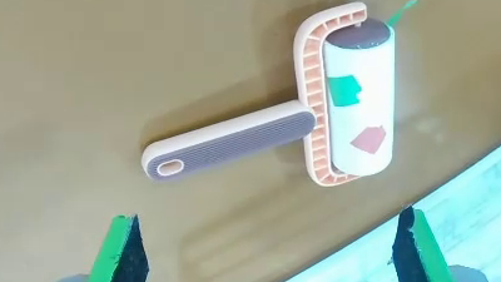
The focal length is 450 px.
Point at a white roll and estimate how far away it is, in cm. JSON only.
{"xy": [357, 53], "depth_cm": 26.1}
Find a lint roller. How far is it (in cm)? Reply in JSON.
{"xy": [341, 113], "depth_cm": 29.0}
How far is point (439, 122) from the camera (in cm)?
39.1
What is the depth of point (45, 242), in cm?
28.4
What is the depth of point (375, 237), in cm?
42.4
